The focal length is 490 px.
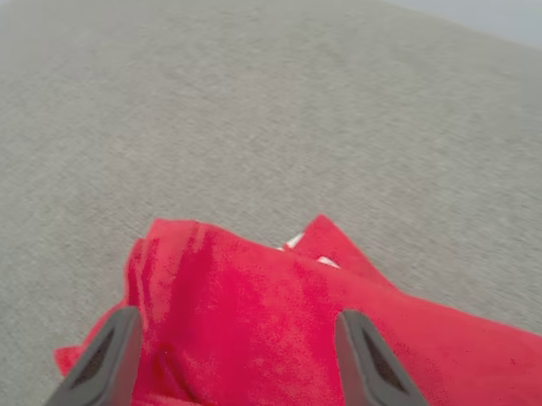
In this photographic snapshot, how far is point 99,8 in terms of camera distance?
18.83 inches

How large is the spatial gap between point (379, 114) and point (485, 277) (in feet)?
0.416

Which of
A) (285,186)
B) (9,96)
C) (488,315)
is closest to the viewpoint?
(488,315)

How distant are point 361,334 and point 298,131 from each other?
227 mm

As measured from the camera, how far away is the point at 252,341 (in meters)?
0.187

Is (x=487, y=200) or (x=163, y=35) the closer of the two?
(x=487, y=200)

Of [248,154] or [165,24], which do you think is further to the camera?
[165,24]

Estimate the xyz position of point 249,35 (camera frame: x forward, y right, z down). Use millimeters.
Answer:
(405, -18, -133)

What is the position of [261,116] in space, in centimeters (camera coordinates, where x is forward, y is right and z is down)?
(32.8, -0.7, -5.6)

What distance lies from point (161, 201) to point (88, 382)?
0.212 m

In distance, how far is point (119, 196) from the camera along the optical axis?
0.971 ft

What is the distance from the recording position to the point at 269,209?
27.4 centimetres

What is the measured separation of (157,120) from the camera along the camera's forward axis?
0.341m

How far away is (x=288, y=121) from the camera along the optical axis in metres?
0.322

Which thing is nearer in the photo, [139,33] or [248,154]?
[248,154]

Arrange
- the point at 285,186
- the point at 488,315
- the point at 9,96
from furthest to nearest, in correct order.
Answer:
1. the point at 9,96
2. the point at 285,186
3. the point at 488,315

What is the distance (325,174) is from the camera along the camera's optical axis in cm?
28.7

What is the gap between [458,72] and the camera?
0.344m

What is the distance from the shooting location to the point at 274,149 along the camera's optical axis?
1.004 ft

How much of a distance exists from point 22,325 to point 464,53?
0.334m

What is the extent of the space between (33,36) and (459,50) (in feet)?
1.220

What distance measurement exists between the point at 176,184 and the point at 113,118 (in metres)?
0.090

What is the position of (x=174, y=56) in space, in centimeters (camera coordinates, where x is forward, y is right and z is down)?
(39.5, -7.7, -11.6)
